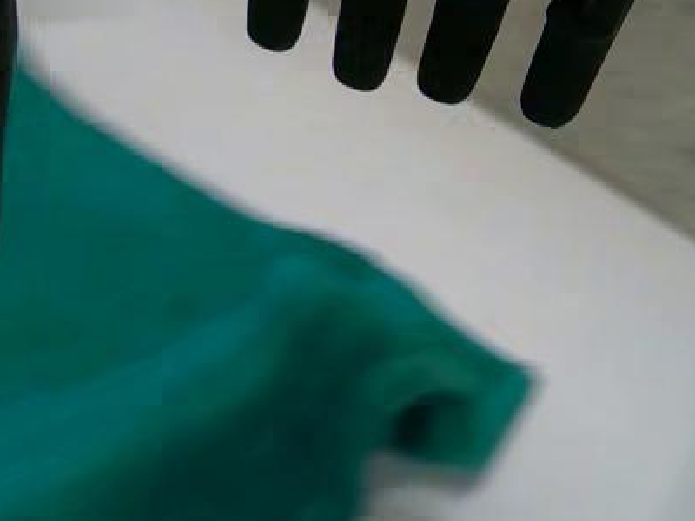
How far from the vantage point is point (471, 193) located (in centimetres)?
56.7

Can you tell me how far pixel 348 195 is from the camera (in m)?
0.49

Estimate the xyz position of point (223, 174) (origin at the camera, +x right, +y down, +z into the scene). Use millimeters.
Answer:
(-82, -57, 445)

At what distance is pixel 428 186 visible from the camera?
21.57 inches

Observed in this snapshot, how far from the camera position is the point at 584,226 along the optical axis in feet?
1.99

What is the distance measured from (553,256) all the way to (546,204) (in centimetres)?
8.6

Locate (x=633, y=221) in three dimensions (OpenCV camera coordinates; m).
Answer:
(0.255, -0.035, 0.648)

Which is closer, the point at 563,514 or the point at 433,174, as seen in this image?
the point at 563,514

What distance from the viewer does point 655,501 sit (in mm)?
363

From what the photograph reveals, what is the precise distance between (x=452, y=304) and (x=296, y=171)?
0.473 ft

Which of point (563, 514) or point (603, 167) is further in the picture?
point (603, 167)

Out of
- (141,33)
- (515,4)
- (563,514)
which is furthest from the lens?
(515,4)

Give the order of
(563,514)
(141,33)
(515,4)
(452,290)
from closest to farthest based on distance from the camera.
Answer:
1. (563,514)
2. (452,290)
3. (141,33)
4. (515,4)

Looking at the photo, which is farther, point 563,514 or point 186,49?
point 186,49

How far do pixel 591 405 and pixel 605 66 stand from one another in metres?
0.37

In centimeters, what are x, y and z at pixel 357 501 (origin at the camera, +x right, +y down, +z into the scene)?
(0.4, 9.9, 28.2)

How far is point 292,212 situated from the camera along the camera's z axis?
1.452 ft

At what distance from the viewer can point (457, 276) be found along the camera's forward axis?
18.19 inches

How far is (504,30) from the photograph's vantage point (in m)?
0.69

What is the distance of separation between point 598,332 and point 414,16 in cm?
41.6

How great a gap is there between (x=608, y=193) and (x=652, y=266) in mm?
99

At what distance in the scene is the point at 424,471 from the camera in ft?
1.02

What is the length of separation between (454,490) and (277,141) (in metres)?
0.29
